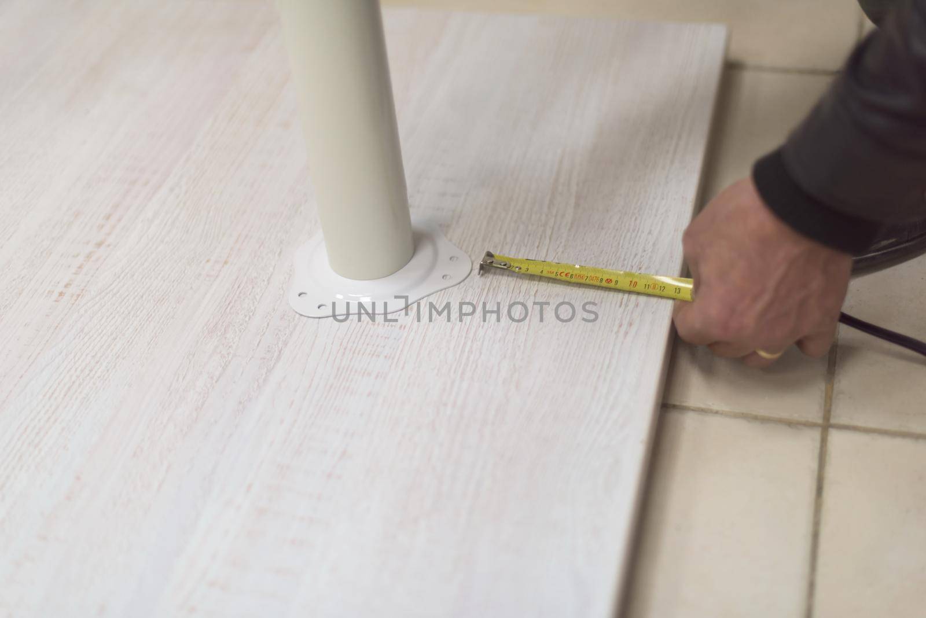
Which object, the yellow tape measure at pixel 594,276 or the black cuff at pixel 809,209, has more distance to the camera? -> The yellow tape measure.
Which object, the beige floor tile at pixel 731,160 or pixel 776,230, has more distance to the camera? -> The beige floor tile at pixel 731,160.
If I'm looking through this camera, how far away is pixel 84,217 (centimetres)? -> ~95.1 centimetres.
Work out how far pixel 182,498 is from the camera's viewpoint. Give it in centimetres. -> ~77.7 centimetres.
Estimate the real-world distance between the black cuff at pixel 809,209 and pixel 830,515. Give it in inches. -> ~8.0 inches.
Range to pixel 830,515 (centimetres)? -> ~78.6 centimetres.
